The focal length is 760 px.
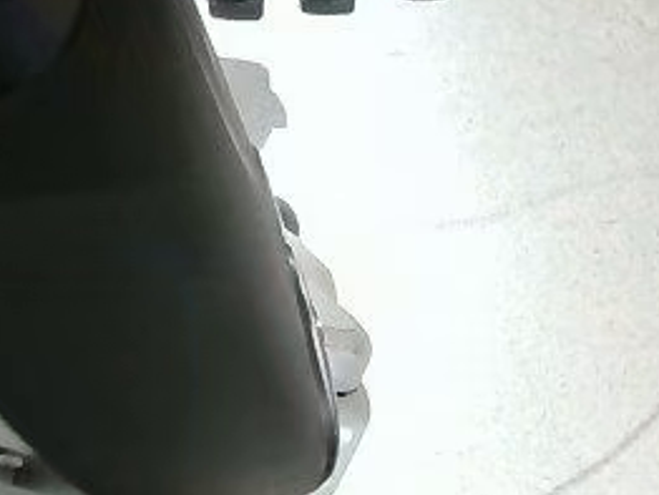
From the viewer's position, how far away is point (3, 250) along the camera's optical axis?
0.06 metres

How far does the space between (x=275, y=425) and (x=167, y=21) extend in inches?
2.15

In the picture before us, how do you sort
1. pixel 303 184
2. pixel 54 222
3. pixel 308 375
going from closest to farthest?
pixel 54 222 → pixel 308 375 → pixel 303 184

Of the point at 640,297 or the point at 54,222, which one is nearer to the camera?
the point at 54,222

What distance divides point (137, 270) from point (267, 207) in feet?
0.06

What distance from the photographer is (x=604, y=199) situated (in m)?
0.64

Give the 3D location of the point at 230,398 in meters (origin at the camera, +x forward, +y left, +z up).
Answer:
(0.088, 0.011, -0.017)

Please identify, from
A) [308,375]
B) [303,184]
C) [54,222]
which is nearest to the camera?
[54,222]

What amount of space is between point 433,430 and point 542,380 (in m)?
0.10

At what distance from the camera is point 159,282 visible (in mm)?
70

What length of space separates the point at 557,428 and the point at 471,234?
16.7 centimetres

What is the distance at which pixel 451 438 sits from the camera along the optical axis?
64.8 cm

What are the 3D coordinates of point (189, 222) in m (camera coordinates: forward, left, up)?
(0.068, 0.013, 0.002)

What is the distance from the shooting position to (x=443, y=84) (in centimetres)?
62.3

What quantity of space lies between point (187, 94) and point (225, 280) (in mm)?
21

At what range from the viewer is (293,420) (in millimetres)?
98

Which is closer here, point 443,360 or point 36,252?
point 36,252

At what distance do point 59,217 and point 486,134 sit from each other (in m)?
0.60

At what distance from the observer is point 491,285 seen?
0.64 metres

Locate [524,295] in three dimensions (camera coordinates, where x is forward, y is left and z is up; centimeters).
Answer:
(64.2, -15.5, -3.5)

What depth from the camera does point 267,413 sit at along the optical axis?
0.09 m

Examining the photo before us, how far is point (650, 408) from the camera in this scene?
66.0cm

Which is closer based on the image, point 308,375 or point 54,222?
point 54,222
